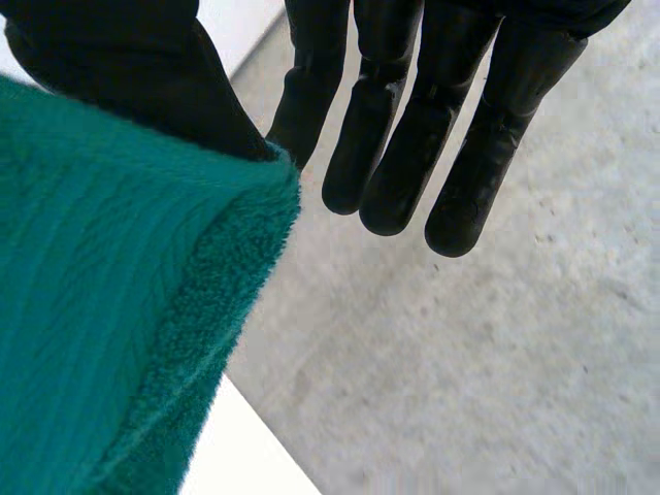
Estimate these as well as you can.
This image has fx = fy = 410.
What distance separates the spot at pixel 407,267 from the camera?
I'd estimate 71.4 centimeters.
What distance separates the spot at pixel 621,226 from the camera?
I'd estimate 60.5 centimeters.
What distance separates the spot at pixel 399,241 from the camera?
I'd estimate 72.8 centimeters.
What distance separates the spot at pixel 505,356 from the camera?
I'd estimate 63.0 centimeters.
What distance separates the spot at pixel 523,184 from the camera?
I'd estimate 66.8 centimeters.
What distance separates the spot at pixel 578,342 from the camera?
I'd estimate 59.8 centimeters.
